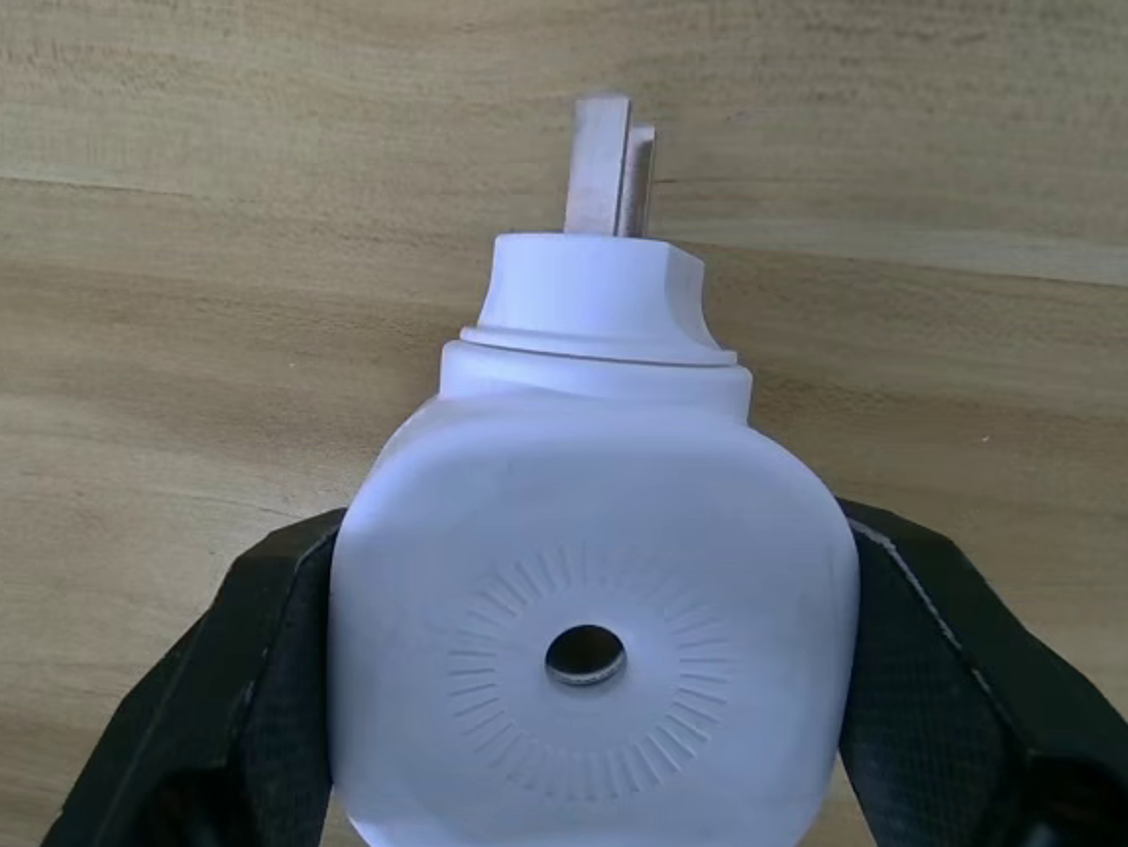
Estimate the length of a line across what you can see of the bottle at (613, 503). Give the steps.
Real span ≈ 5.0 cm
Opposite edges: (366, 481), (845, 524)
Apparent span = sqrt((845 - 366)^2 + (524 - 481)^2) = 481 px
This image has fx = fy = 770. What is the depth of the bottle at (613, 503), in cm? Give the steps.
Distance from the camera = focal length * real span / apparent span = 770 * 5.0 / 481 = 8.0 cm
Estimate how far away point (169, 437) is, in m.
0.121
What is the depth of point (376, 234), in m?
0.112
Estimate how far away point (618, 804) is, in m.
0.081
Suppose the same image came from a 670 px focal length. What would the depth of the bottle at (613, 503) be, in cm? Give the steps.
Distance from the camera = focal length * real span / apparent span = 670 * 5.0 / 481 = 7.0 cm
